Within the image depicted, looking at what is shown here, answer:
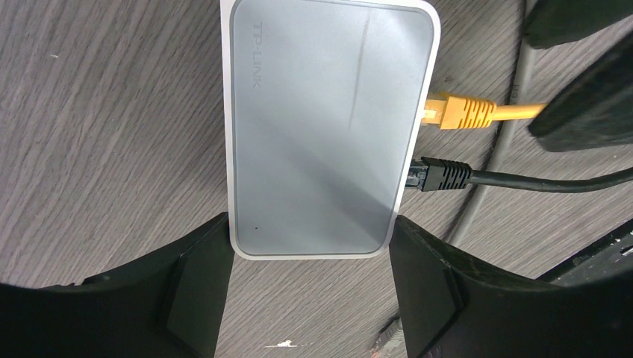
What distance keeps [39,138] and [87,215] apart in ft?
0.14

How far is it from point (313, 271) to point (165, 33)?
14.8cm

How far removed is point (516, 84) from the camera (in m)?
0.15

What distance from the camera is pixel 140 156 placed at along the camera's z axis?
148mm

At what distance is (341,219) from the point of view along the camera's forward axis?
133 millimetres

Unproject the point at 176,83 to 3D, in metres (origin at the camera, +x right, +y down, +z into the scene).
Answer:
(-0.058, -0.039, 0.132)

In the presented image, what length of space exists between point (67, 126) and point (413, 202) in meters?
0.17

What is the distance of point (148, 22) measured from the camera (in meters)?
0.12

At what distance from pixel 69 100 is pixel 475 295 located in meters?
0.16

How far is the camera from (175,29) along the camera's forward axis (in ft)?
0.40

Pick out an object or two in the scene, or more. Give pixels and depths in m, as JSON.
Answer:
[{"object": "switch", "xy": [321, 127], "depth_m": 0.113}]

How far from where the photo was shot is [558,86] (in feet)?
0.49

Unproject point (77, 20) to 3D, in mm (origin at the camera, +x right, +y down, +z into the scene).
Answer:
(-88, -58, 117)

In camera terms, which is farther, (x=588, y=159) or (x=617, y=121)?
(x=588, y=159)

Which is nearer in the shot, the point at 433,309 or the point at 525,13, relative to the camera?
the point at 433,309

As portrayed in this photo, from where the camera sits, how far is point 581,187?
15.2 centimetres

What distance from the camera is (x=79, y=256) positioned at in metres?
0.17

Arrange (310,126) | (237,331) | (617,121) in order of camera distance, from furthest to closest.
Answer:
(237,331) → (310,126) → (617,121)
